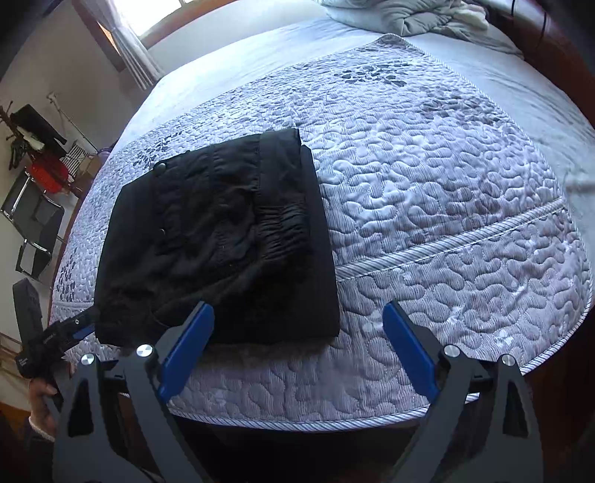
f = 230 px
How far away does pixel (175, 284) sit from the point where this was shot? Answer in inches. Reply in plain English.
I'd say 7.0 inches.
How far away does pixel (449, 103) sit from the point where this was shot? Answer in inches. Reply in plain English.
I'd say 10.4 inches.
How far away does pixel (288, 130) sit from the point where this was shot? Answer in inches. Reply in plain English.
I'd say 7.6 inches.
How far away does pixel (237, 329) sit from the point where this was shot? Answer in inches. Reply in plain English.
I'd say 6.6 inches.
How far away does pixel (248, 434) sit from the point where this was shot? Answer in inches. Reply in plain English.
I'd say 6.7 inches.
